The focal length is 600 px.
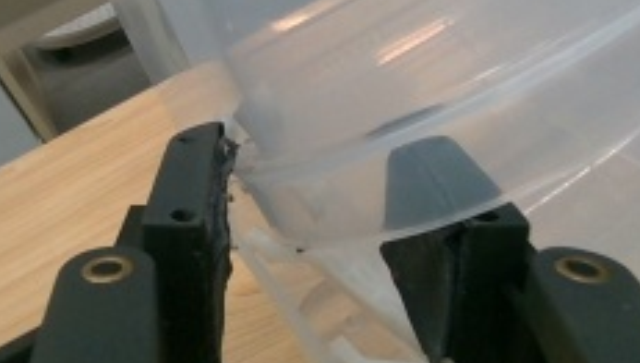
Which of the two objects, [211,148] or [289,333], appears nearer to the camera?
[211,148]

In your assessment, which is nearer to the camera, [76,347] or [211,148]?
[76,347]

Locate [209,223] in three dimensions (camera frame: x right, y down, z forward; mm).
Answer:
(-15, 6, 81)

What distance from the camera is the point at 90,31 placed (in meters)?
1.780

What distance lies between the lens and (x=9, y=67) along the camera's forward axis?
1286 mm

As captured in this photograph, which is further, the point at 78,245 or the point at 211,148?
the point at 78,245

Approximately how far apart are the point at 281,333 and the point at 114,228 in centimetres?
14.3

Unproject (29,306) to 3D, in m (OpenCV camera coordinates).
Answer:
(-0.173, 0.075, 0.343)

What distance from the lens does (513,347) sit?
79 millimetres

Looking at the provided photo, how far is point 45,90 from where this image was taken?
1.740 m

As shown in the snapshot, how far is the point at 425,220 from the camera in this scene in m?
0.087

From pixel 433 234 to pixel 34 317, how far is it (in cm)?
31.8

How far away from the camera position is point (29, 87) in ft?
4.853

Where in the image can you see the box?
(489, 42)

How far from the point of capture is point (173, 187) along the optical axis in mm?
86

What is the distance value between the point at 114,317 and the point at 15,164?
447 mm

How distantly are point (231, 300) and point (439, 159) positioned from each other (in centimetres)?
24.7

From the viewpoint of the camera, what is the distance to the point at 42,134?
1.388 m
